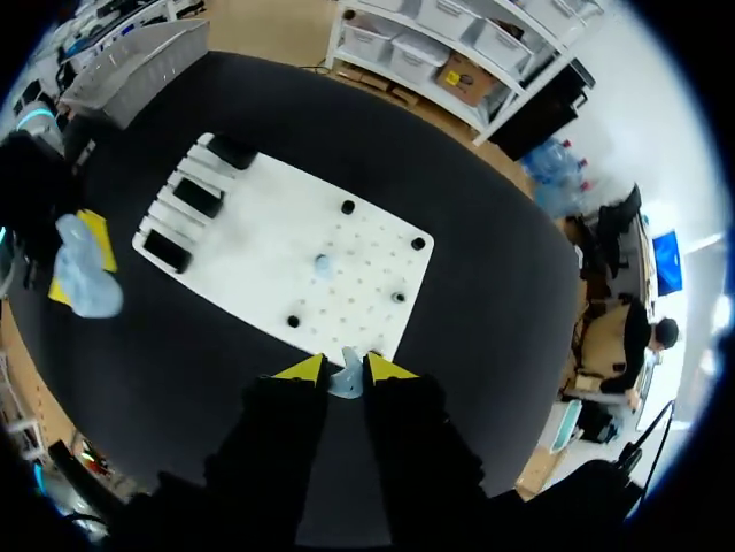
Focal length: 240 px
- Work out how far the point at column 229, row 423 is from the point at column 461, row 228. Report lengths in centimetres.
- 33.2 centimetres
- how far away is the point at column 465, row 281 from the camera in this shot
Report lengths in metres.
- 0.257 metres
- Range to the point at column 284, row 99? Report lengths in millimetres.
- 254 millimetres
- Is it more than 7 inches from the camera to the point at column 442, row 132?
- Yes
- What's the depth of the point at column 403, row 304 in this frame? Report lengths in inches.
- 9.1 inches
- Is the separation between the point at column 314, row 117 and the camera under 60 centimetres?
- Yes
